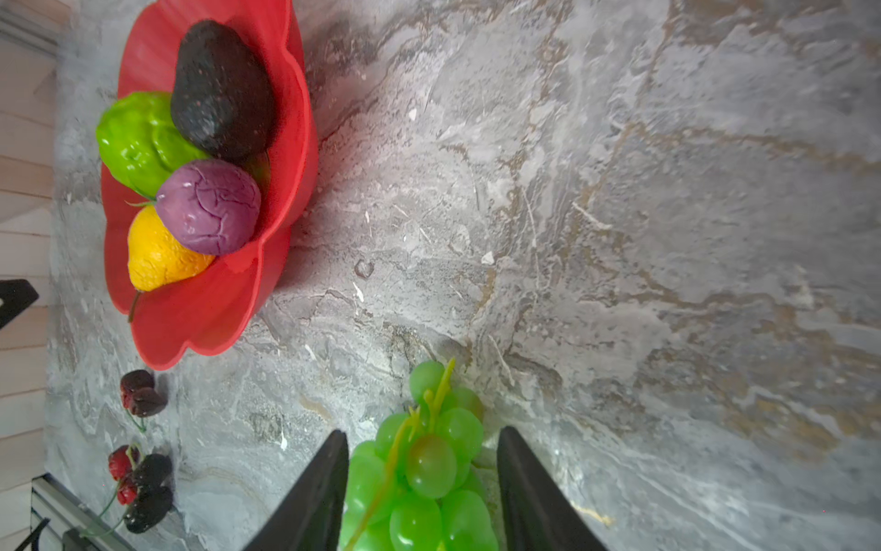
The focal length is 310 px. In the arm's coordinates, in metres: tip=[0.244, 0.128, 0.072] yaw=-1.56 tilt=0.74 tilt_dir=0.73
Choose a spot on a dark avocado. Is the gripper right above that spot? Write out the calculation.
Dark avocado: pixel (221, 96)
Going straight down, the gripper lands at: (453, 414)
Error right in the picture ≈ -0.139 m
Error up in the picture ≈ 0.153 m
Picture right, in the arm's axes = (cos(yaw), sin(yaw)) = (cos(-1.56), sin(-1.56)) = (0.011, -1.000)
Picture up, in the arm's axes = (-sin(yaw), cos(yaw)) = (1.000, 0.011)
Move = error right * picture right + error up * picture up = -0.139 * (0.011, -1.000) + 0.153 * (1.000, 0.011) = (0.151, 0.141) m
Target = tip + move = (0.244, 0.128) + (0.151, 0.141) = (0.395, 0.269) m
Distance to move = sqrt(0.151^2 + 0.141^2) = 0.207 m
Lined up (within 0.02 m)? 0.207 >= 0.02, so no
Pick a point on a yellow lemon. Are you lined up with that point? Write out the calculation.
Yellow lemon: pixel (163, 262)
Going straight down, the gripper lands at: (453, 414)
Error right in the picture ≈ -0.213 m
Error up in the picture ≈ 0.063 m
Picture right, in the arm's axes = (cos(yaw), sin(yaw)) = (cos(-1.56), sin(-1.56)) = (0.011, -1.000)
Picture up, in the arm's axes = (-sin(yaw), cos(yaw)) = (1.000, 0.011)
Move = error right * picture right + error up * picture up = -0.213 * (0.011, -1.000) + 0.063 * (1.000, 0.011) = (0.061, 0.214) m
Target = tip + move = (0.244, 0.128) + (0.061, 0.214) = (0.305, 0.342) m
Distance to move = sqrt(0.061^2 + 0.214^2) = 0.223 m
Lined up (within 0.02 m)? 0.223 >= 0.02, so no
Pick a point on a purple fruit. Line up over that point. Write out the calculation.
Purple fruit: pixel (209, 196)
Going straight down, the gripper lands at: (453, 414)
Error right in the picture ≈ -0.154 m
Error up in the picture ≈ 0.099 m
Picture right, in the arm's axes = (cos(yaw), sin(yaw)) = (cos(-1.56), sin(-1.56)) = (0.011, -1.000)
Picture up, in the arm's axes = (-sin(yaw), cos(yaw)) = (1.000, 0.011)
Move = error right * picture right + error up * picture up = -0.154 * (0.011, -1.000) + 0.099 * (1.000, 0.011) = (0.097, 0.155) m
Target = tip + move = (0.244, 0.128) + (0.097, 0.155) = (0.341, 0.283) m
Distance to move = sqrt(0.097^2 + 0.155^2) = 0.183 m
Lined up before moving (within 0.02 m)? 0.183 >= 0.02, so no
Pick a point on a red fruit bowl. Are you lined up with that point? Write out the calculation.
Red fruit bowl: pixel (197, 312)
Going straight down, the gripper lands at: (453, 414)
Error right in the picture ≈ -0.207 m
Error up in the picture ≈ 0.030 m
Picture right, in the arm's axes = (cos(yaw), sin(yaw)) = (cos(-1.56), sin(-1.56)) = (0.011, -1.000)
Picture up, in the arm's axes = (-sin(yaw), cos(yaw)) = (1.000, 0.011)
Move = error right * picture right + error up * picture up = -0.207 * (0.011, -1.000) + 0.030 * (1.000, 0.011) = (0.028, 0.207) m
Target = tip + move = (0.244, 0.128) + (0.028, 0.207) = (0.272, 0.335) m
Distance to move = sqrt(0.028^2 + 0.207^2) = 0.209 m
Lined up (within 0.02 m)? 0.209 >= 0.02, so no
